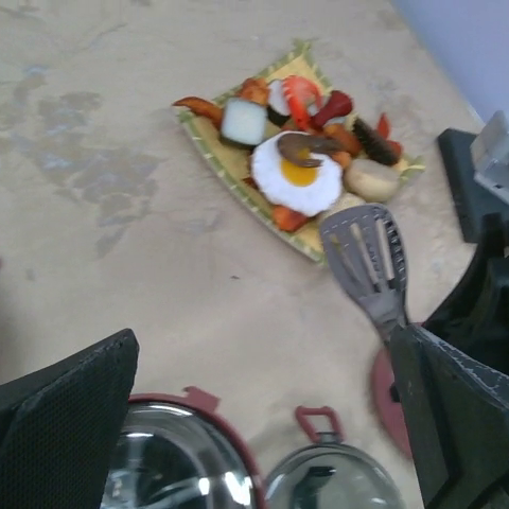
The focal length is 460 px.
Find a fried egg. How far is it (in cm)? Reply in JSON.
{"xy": [300, 188], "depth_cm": 44.4}
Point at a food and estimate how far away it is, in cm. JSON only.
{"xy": [372, 179], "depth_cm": 47.7}
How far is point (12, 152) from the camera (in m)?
0.389
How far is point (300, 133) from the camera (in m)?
0.456
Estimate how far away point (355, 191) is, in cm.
48.3
